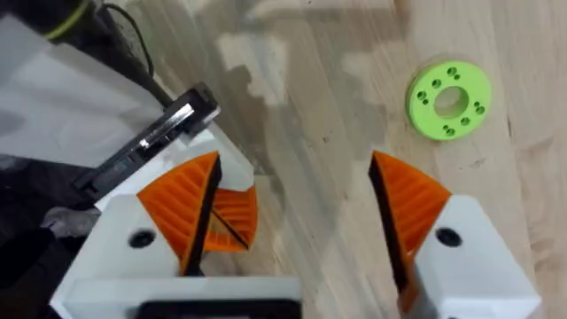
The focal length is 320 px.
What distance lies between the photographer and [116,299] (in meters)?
0.094

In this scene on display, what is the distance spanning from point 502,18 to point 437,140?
14.6cm

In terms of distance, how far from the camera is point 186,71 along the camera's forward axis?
0.375 m

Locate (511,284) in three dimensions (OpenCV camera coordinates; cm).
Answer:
(7.0, 4.1, 10.1)

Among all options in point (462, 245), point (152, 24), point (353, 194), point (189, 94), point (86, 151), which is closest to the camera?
point (462, 245)

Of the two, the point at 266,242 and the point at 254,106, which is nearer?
the point at 254,106

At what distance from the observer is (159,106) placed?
206 mm

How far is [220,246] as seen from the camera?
0.256 metres

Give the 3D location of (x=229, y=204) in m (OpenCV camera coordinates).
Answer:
(-0.044, 0.037, 0.245)

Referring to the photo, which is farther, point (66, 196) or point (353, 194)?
point (66, 196)

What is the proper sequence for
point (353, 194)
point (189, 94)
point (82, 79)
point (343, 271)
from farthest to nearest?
point (343, 271)
point (353, 194)
point (189, 94)
point (82, 79)

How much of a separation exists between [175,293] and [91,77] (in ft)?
0.365

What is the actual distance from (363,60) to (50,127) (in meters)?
0.303

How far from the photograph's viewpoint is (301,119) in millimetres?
391

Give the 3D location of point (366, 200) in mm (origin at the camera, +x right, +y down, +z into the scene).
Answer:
(105, 61, 429)

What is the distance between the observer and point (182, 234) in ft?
0.407

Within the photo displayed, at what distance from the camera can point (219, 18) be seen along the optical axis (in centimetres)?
35.3

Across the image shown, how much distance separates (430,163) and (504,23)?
0.564 ft

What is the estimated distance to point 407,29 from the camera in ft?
1.151

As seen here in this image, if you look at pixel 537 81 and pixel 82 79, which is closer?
pixel 82 79

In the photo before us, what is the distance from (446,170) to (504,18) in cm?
18.1

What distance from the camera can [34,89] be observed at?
133 millimetres
